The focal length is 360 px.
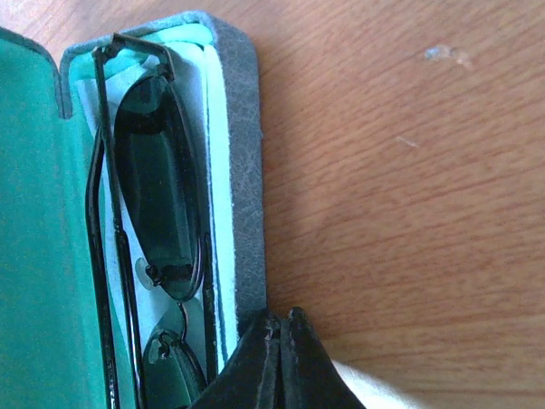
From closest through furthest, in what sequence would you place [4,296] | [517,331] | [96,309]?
[517,331], [4,296], [96,309]

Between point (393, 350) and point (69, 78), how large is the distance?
0.393ft

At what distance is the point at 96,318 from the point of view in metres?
0.108

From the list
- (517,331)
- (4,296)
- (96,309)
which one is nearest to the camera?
(517,331)

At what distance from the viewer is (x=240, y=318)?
8.6cm

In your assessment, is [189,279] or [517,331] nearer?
[517,331]

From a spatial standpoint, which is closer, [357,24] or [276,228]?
[357,24]

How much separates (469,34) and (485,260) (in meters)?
0.042

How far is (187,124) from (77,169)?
0.044 metres

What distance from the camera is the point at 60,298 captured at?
100 mm

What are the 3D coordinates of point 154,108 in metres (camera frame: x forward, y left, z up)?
(0.093, 0.031, 0.025)

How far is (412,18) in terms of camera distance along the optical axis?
6.7 cm

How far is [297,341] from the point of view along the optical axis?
7.3cm

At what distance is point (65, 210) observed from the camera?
10.5 cm

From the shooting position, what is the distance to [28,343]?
0.300 feet

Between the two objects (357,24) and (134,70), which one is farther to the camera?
(134,70)

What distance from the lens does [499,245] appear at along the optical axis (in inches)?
2.59

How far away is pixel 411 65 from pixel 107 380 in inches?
4.54

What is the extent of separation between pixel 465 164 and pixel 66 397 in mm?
118

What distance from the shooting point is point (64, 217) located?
0.105 meters

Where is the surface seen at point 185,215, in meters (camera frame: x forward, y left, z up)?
(0.094, 0.023, -0.003)

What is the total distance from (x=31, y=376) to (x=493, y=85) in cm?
12.6

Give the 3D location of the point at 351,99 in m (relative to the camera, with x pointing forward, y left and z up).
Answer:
(0.077, -0.017, 0.023)
